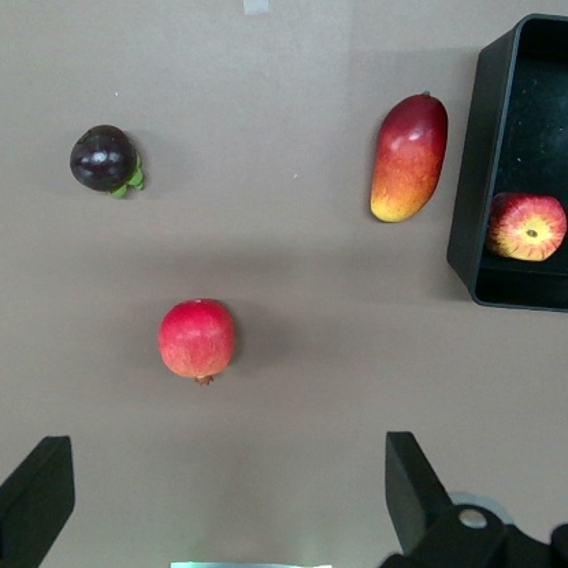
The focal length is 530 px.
Suppose I flip the picture like a mirror. Where does the red-yellow apple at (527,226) land relative to the pomegranate: left or right?
Left
If the arm must stay on the far side of the pomegranate from the red-yellow apple, which side of the pomegranate should it be on, right or left?
Left
